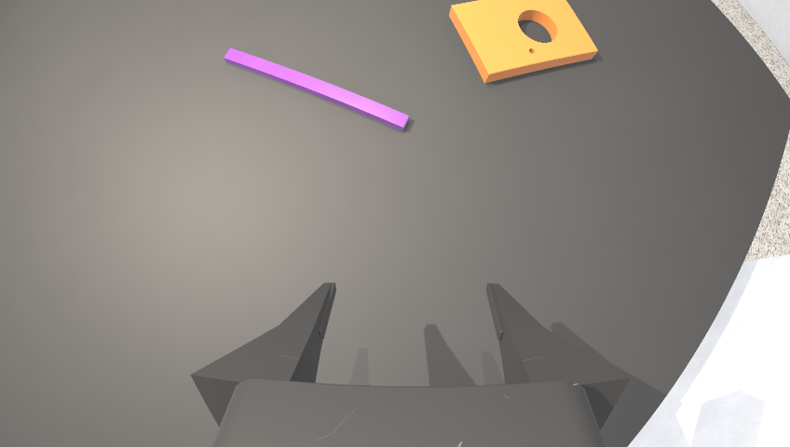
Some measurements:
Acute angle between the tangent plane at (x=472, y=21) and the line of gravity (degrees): 90
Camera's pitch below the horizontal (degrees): 80
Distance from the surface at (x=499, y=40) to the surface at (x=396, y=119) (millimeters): 97
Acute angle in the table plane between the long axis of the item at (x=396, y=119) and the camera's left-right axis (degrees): 25
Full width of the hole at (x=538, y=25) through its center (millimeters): 32
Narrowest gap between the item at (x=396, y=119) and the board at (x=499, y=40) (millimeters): 62
